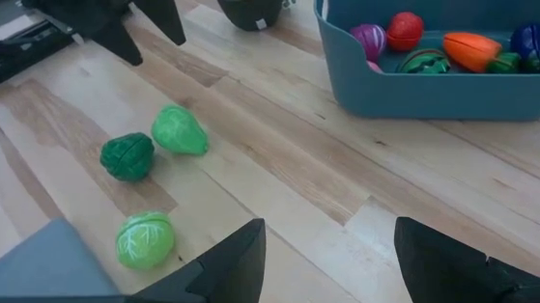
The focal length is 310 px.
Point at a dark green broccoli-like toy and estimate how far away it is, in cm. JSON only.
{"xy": [127, 152], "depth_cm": 32.1}
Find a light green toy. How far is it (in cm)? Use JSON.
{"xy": [144, 240], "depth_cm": 26.3}
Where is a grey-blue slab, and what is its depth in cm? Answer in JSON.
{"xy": [50, 266], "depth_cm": 28.6}
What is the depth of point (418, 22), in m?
0.39
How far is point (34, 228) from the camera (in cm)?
32.9
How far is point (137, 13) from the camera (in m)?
0.55
